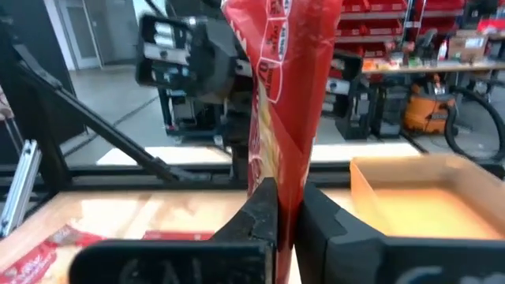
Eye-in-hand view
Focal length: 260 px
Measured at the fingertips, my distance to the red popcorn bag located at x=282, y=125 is 3 cm.
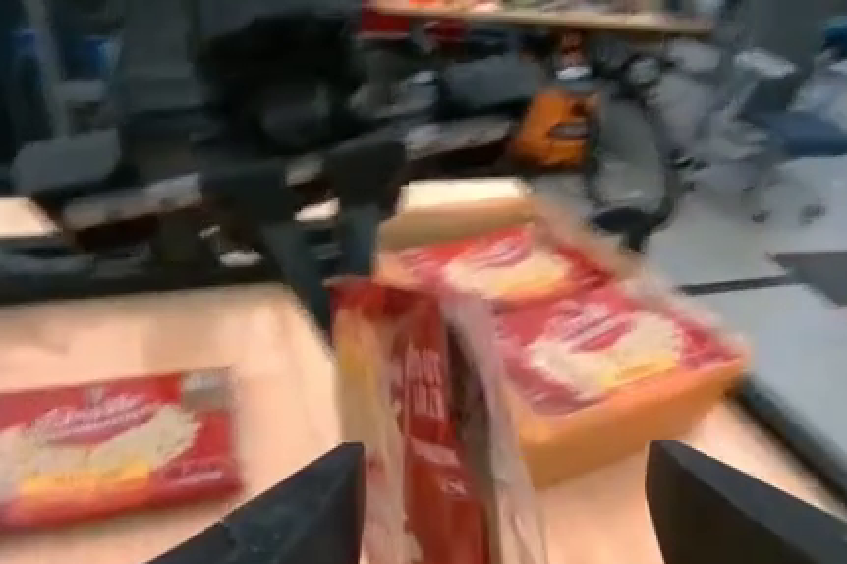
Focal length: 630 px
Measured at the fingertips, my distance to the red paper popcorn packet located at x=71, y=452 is 31 cm.
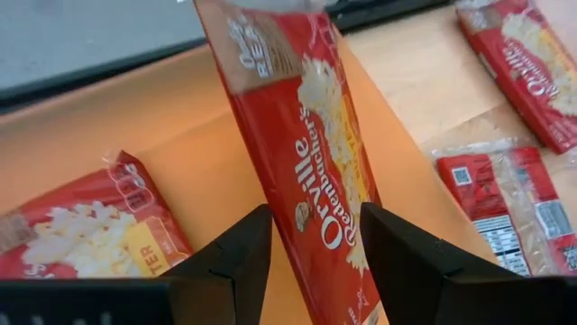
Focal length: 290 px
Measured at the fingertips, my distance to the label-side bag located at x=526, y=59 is 30 cm.
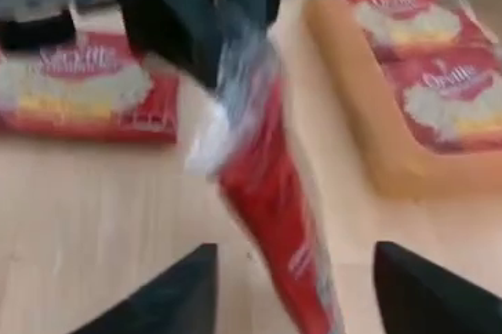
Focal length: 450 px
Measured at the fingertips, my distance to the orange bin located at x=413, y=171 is 20 cm.
